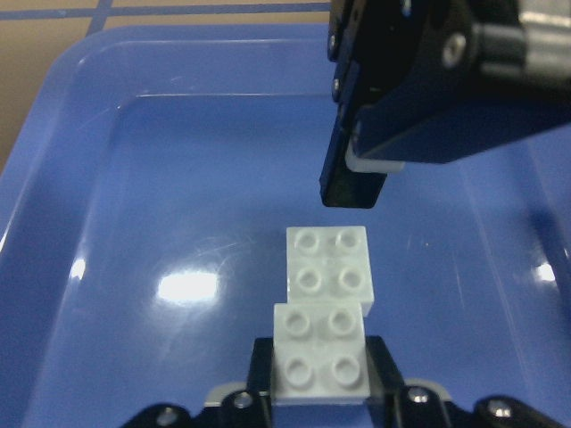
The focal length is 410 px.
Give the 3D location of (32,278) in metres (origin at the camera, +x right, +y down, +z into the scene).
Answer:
(-0.100, 0.025, 0.163)

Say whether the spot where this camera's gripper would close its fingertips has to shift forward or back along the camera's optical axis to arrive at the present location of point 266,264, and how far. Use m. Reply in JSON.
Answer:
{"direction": "forward", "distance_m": 0.022}

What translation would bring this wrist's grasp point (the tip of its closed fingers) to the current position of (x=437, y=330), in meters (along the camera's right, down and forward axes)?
(0.048, -0.011, 0.005)

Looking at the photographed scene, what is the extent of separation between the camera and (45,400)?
0.154m

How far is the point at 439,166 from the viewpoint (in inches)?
8.13

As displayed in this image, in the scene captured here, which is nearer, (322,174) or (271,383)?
(271,383)

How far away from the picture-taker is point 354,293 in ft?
0.494

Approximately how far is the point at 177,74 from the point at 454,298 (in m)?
0.179

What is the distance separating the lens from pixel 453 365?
0.520ft

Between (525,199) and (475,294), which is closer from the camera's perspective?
(475,294)

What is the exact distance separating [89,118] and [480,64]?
7.78 inches

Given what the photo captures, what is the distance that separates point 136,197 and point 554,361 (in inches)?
7.56

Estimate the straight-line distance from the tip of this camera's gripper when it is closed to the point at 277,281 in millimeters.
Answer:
37

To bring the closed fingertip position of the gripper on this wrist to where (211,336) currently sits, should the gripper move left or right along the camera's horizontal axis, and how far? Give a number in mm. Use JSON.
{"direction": "left", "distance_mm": 42}

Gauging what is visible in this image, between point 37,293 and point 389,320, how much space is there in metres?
0.141

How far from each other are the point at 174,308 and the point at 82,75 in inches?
4.96

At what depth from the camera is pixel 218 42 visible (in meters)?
0.214

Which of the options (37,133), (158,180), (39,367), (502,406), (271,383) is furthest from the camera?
(158,180)

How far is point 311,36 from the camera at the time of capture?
0.213 metres

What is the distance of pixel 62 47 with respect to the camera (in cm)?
26.2

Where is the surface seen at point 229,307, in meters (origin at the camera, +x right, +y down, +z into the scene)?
(-0.024, 0.039, 0.172)

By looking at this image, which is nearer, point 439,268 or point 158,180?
point 439,268

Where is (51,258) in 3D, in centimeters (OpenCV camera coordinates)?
(-9.9, 1.8, 17.3)

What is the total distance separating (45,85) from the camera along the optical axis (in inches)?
7.71

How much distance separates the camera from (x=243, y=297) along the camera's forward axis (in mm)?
174

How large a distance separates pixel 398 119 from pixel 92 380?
14.7cm

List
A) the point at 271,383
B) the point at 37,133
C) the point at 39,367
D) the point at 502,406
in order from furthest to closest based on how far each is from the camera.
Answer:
the point at 37,133 > the point at 39,367 > the point at 271,383 > the point at 502,406
